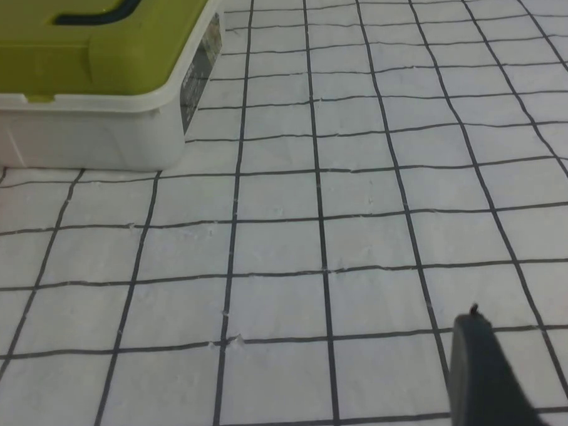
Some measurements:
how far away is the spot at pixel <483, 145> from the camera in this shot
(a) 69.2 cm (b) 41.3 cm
b
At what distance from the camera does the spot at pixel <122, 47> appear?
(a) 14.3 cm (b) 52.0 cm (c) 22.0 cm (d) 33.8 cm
d
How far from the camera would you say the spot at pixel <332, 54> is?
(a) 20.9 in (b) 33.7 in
a
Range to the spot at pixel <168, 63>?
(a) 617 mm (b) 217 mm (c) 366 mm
c
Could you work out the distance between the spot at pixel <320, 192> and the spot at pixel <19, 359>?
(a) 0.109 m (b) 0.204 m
b
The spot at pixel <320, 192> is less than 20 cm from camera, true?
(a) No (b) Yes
a
